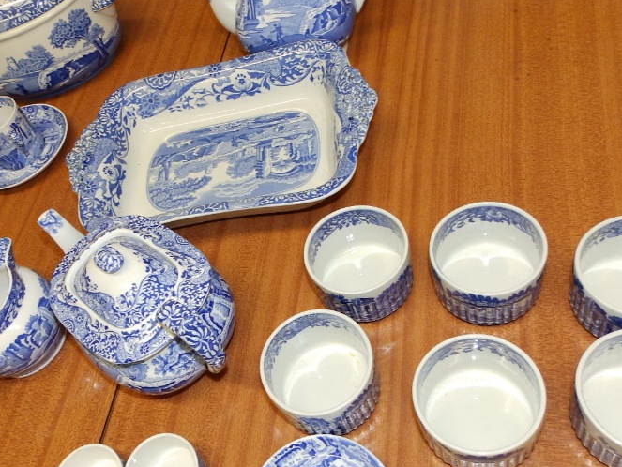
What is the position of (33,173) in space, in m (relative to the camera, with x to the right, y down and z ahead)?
(-0.48, -0.10, 1.16)

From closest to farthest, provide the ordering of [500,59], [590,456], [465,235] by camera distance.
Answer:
1. [590,456]
2. [465,235]
3. [500,59]

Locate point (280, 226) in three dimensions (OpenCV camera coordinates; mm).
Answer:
(-45, -10, 1014)

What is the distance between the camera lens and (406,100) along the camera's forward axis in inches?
43.9

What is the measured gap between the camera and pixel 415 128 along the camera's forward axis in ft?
3.53

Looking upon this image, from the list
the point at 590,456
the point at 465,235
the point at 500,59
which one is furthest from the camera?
the point at 500,59

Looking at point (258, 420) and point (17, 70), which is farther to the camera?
point (17, 70)

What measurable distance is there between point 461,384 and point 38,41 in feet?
2.98

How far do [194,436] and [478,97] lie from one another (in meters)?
0.66

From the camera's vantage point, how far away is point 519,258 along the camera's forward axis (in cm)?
89

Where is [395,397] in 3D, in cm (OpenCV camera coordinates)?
(10, 20, 82)

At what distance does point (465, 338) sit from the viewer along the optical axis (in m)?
0.77

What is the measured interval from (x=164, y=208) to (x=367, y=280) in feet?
1.15

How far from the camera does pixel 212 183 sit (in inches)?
42.4

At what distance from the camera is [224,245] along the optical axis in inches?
39.8

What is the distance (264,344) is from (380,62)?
1.79ft

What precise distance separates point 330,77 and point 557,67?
35 centimetres

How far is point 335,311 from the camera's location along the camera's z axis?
0.83 metres

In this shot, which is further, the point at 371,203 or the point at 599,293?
the point at 371,203

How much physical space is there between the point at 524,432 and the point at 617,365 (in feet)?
0.43

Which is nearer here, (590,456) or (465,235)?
(590,456)

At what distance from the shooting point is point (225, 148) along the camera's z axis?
112cm

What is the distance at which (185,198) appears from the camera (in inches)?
42.0
